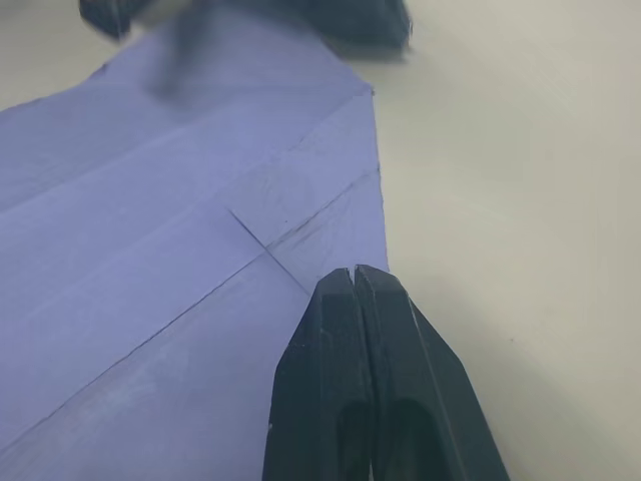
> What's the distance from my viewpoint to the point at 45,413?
The point at 45,413 sits about 9 centimeters away.
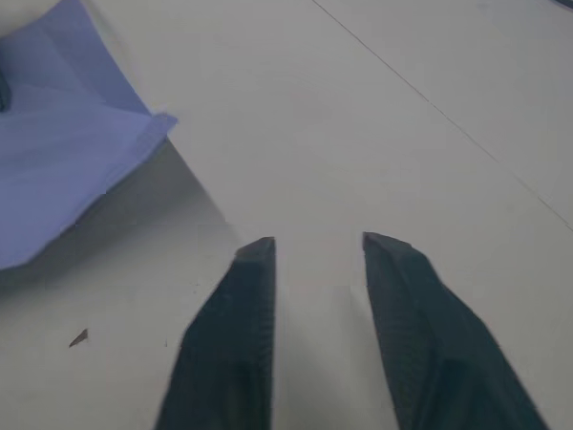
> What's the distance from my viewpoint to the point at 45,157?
The point at 45,157 sits about 17 centimeters away.
